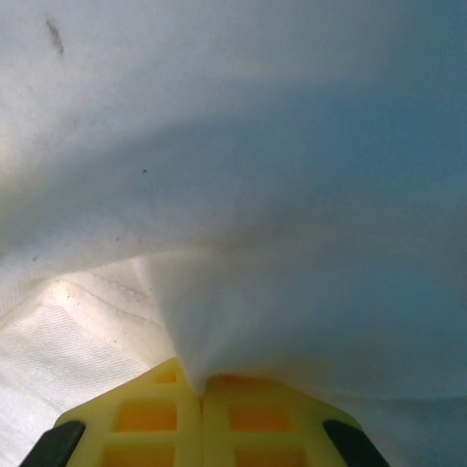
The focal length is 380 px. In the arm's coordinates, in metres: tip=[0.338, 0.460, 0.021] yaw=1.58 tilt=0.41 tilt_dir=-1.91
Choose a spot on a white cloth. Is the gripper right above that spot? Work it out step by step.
White cloth: pixel (250, 187)
Where the gripper would land: (205, 374)
Gap right in the picture ≈ 0.011 m
Gap up in the picture ≈ 0.049 m
Picture right, in the arm's axes = (cos(yaw), sin(yaw)) = (cos(1.58), sin(1.58)) = (-0.009, 1.000)
Picture up, in the arm's axes = (-sin(yaw), cos(yaw)) = (-1.000, -0.009)
Move = gap right × picture right + gap up × picture up = 0.011 × (-0.009, 1.000) + 0.049 × (-1.000, -0.009) = (-0.049, 0.011) m
Goal = tip + move = (0.338, 0.460) + (-0.049, 0.011) = (0.289, 0.471) m
Distance to move = √((-0.049)² + 0.011²) = 0.050 m
Lined up (within 0.02 m)? 0.050 ≥ 0.02, so no
